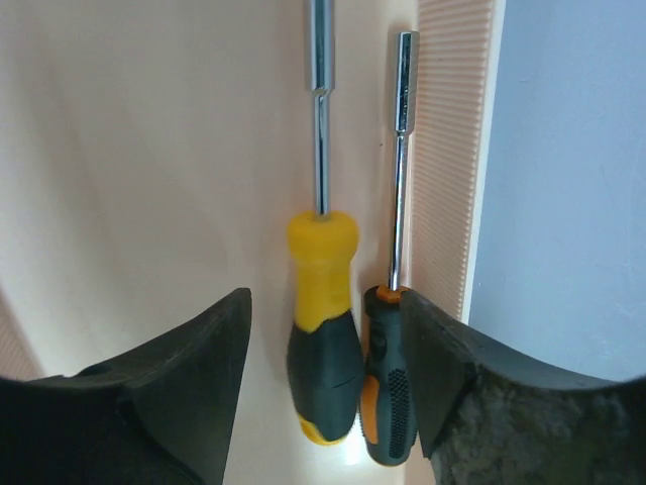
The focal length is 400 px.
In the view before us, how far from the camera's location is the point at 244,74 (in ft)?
0.401

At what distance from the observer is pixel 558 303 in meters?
0.395

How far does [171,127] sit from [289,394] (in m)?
0.129

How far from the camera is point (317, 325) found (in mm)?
143

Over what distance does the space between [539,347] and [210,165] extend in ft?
1.400

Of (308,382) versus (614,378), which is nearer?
(308,382)

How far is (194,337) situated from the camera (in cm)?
9.4

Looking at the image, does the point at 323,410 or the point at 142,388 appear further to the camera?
the point at 323,410

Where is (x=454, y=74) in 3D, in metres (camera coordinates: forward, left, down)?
(0.129, -0.042, -0.057)

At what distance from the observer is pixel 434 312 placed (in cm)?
11.3

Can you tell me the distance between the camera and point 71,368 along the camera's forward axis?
136mm

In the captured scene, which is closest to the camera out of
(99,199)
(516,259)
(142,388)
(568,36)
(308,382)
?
(142,388)

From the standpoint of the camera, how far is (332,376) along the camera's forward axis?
14.9 cm

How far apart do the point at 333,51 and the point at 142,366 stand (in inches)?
4.19

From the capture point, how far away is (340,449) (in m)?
0.217

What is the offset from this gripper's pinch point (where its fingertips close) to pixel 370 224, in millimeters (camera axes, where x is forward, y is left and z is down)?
(12, -19, -28)

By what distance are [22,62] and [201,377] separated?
0.317 feet

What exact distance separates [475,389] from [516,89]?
1.332 ft

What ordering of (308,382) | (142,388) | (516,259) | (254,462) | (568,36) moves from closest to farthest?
(142,388), (308,382), (254,462), (568,36), (516,259)

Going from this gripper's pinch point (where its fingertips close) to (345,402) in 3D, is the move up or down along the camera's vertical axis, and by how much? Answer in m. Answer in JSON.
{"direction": "down", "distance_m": 0.043}

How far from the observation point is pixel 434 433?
0.320 ft

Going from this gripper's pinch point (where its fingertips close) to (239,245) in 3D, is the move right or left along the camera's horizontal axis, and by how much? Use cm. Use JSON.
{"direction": "left", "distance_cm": 3.1}

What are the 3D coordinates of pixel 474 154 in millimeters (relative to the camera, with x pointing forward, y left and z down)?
(130, -49, -31)

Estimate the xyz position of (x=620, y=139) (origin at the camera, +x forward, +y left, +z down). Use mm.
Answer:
(308, -232, -84)

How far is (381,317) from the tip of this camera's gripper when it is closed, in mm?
30

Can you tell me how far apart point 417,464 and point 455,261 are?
0.494ft

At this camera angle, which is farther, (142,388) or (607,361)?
(607,361)
